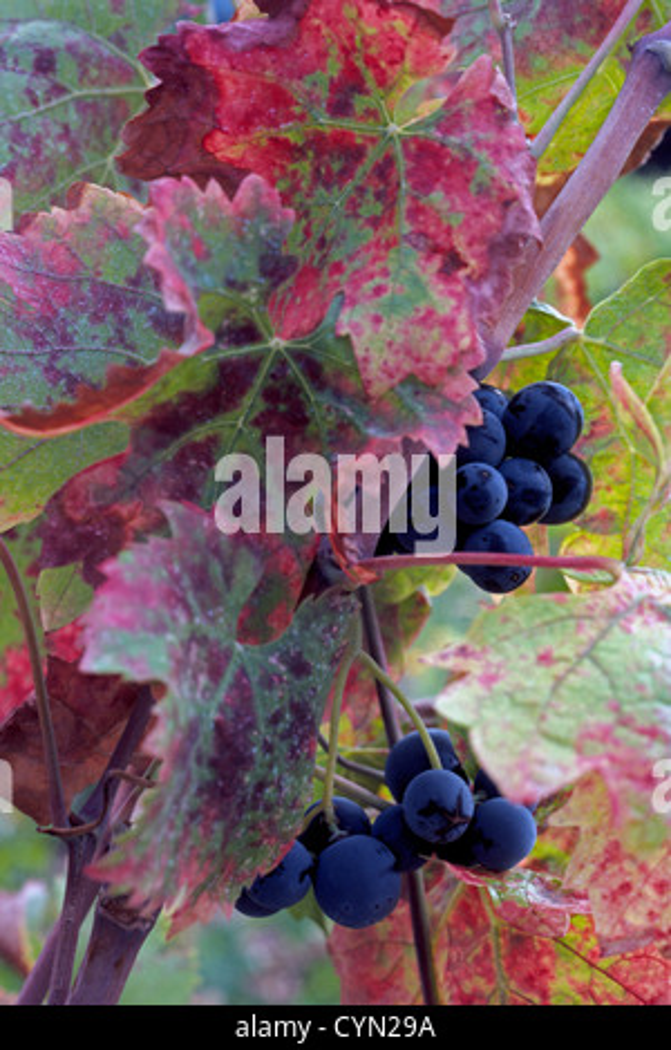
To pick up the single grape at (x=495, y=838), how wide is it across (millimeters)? 17mm.
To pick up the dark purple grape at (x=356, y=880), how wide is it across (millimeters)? 15mm.
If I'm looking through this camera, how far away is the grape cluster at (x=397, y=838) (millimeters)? 303mm.
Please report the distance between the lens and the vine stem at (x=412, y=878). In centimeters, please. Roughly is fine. 33cm.
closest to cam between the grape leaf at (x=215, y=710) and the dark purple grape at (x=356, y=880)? The grape leaf.
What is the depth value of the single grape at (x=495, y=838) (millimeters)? 298mm.
